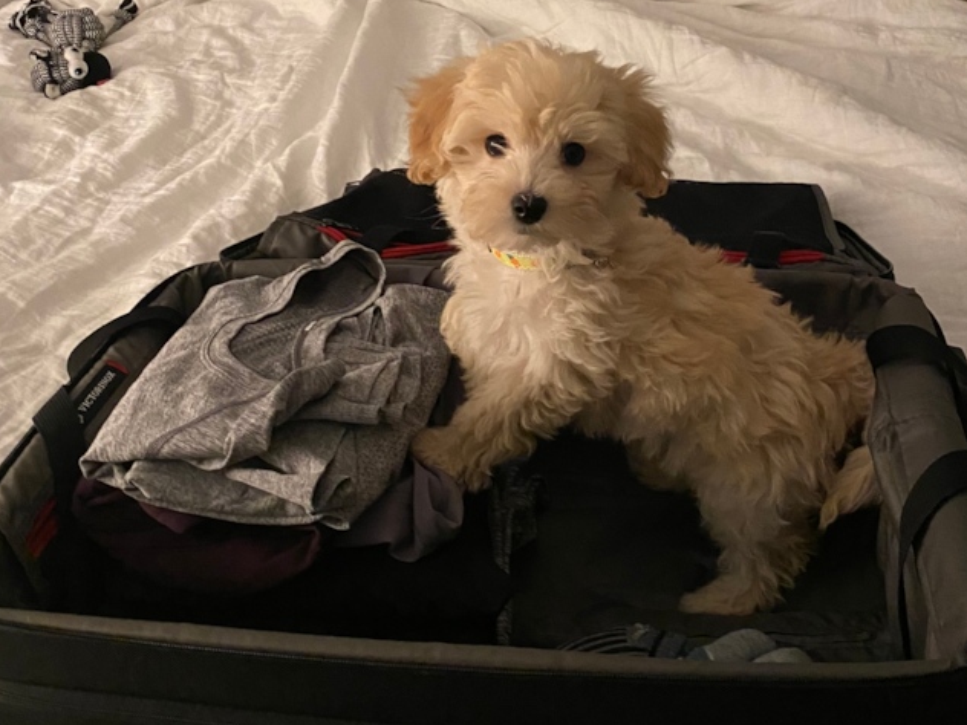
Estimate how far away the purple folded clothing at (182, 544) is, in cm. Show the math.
Opposite edges: (73, 510), (314, 561)
Physical size: about 22.8 cm
Size in the image = sqrt((314 - 73)^2 + (561 - 510)^2) = 246 px
Focal length: about 1060 px
Depth = focal length * physical size / size in the image = 1060 * 22.8 / 246 = 98.2 cm
